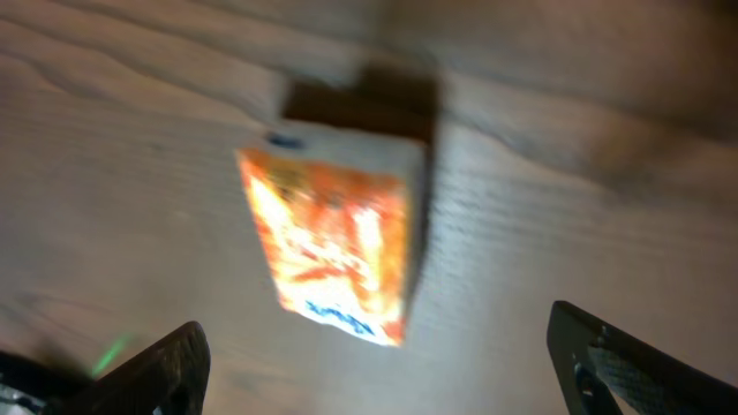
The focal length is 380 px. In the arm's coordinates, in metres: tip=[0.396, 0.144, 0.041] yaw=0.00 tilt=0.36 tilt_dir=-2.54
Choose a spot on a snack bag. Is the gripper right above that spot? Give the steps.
Snack bag: pixel (334, 179)
Going straight down, the gripper lands at: (404, 231)
Gap right in the picture ≈ -0.016 m
Gap up in the picture ≈ 0.032 m
Picture right, in the arm's axes = (cos(yaw), sin(yaw)) = (cos(0.00), sin(0.00)) = (1.000, 0.000)
Picture up, in the arm's axes = (-sin(yaw), cos(yaw)) = (0.000, 1.000)
Move = gap right · picture right + gap up · picture up = -0.016 · (1.000, 0.000) + 0.032 · (0.000, 1.000) = (-0.016, 0.032) m
Goal = tip + move = (0.396, 0.144) + (-0.016, 0.032) = (0.380, 0.176) m
Distance to move = √((-0.016)² + 0.032²) = 0.036 m
Lined up (within 0.02 m)? 0.036 ≥ 0.02, so no
